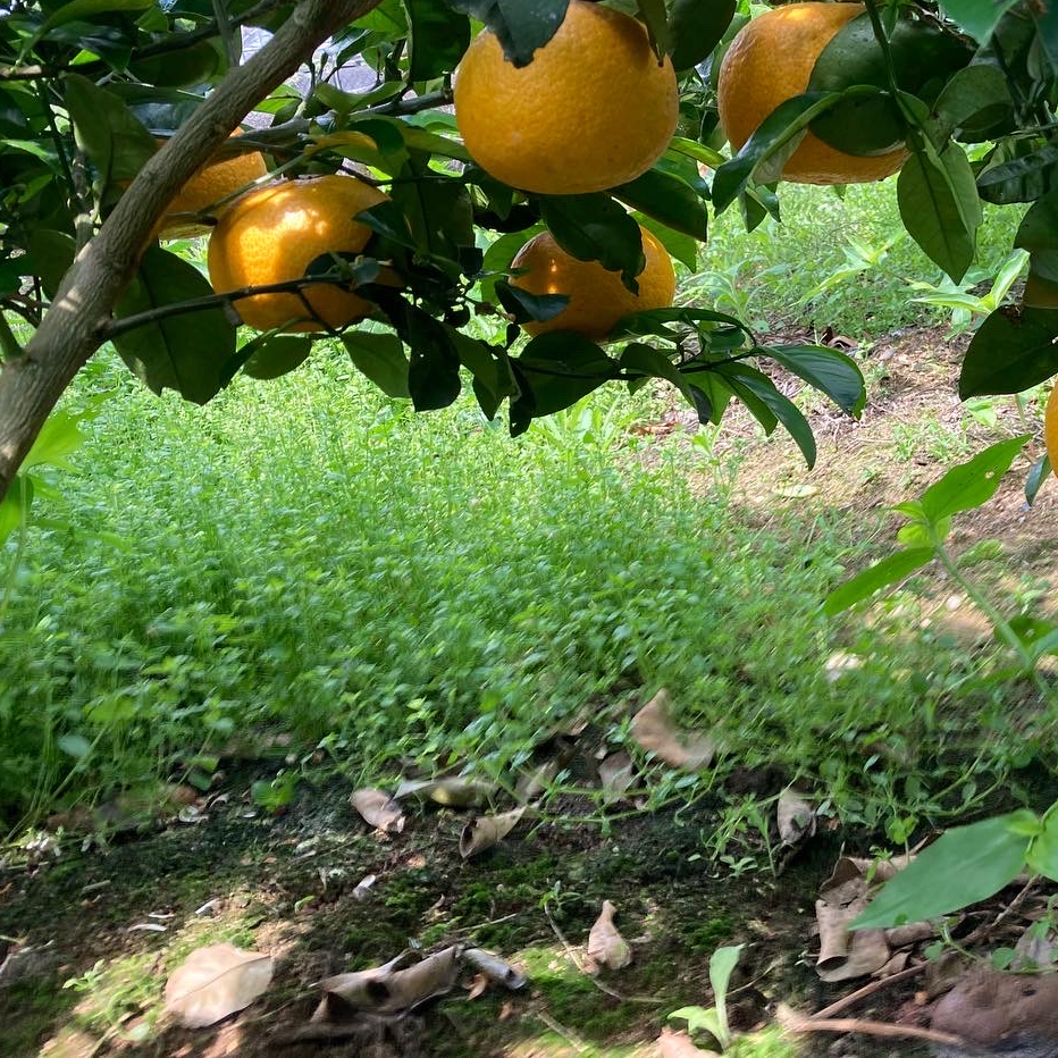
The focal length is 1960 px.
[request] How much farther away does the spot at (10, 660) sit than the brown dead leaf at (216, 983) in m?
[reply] 0.313m
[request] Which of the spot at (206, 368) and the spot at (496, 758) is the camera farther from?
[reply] the spot at (496, 758)
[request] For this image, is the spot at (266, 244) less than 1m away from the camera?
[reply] yes
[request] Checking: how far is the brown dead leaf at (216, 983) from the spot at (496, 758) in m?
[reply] 0.247m
